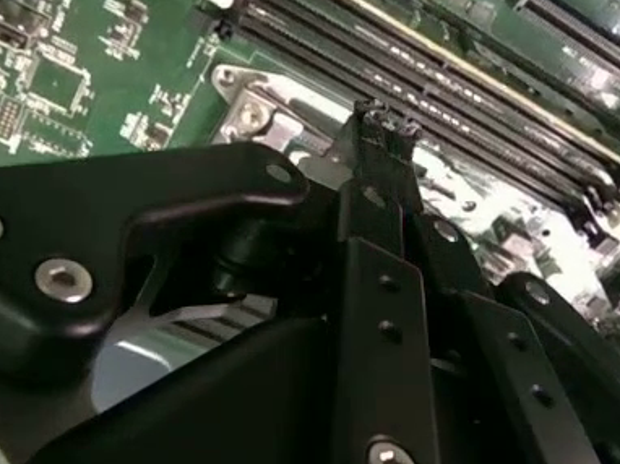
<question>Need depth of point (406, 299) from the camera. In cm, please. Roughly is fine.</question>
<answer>It's roughly 9 cm from the lens.</answer>
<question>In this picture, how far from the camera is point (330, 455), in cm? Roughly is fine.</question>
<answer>Approximately 7 cm.</answer>
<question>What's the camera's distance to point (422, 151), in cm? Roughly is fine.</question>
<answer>About 21 cm.</answer>
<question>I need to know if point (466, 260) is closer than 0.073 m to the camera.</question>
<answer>No</answer>
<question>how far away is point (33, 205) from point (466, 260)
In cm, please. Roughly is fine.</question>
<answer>Estimated: 8 cm.</answer>
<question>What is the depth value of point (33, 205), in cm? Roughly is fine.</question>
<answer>It's 8 cm away.</answer>
